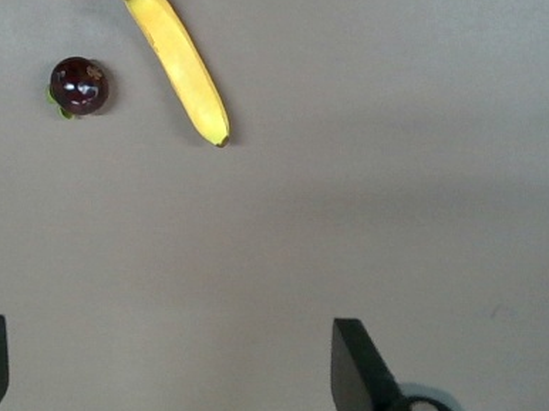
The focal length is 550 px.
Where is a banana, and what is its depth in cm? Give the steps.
Pixel: (150, 7)
Edge pixels: (164, 67), (195, 49)
Apparent size = sqrt((195 - 164)^2 + (67 - 49)^2) = 36 px
Actual size: about 3.6 cm
Distance from the camera = focal length * actual size / apparent size = 550 * 3.6 / 36 = 55.0 cm
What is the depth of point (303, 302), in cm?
63.6
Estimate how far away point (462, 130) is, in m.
0.601
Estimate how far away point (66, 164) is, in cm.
62.1
